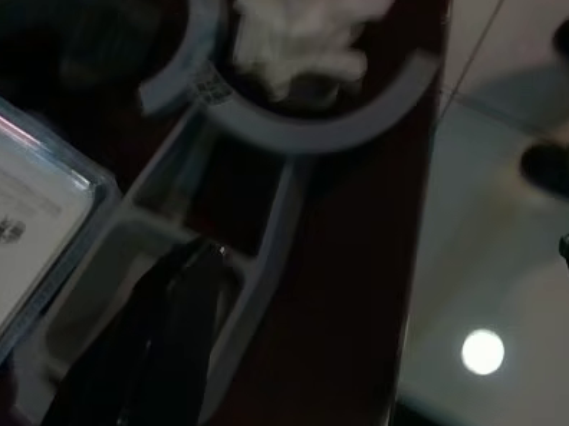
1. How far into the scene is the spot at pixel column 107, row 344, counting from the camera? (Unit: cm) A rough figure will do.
8 centimeters
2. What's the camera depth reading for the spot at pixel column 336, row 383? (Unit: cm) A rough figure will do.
18 centimeters
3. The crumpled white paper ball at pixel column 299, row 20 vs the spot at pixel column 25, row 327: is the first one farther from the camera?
no
